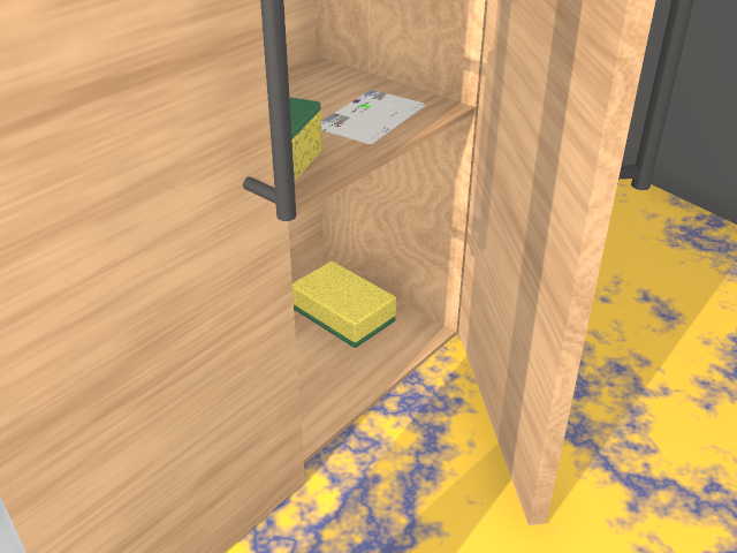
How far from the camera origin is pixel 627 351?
2.546ft

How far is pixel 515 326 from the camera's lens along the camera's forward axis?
0.60 metres

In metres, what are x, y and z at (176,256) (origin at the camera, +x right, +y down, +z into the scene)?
(-0.104, -0.011, 0.437)

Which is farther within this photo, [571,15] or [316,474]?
[316,474]

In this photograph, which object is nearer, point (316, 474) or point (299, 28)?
point (316, 474)

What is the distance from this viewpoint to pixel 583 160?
44.8 centimetres

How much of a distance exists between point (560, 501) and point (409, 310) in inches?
10.19

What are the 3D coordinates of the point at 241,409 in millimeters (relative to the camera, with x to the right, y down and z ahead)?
(-85, 89, 538)

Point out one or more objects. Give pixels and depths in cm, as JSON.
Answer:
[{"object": "card", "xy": [371, 116], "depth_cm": 63.7}, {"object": "sponge", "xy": [343, 303], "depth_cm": 77.7}]

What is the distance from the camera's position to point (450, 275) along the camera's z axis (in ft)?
2.50

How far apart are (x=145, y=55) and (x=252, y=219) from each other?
0.417 feet

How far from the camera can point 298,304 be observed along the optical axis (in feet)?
2.65

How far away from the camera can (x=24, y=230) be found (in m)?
0.36

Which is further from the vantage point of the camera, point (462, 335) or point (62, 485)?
point (462, 335)

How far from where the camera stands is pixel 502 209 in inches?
24.02

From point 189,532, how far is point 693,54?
0.76 m

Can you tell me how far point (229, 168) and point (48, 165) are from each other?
0.11 m

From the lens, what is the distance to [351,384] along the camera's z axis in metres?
0.73
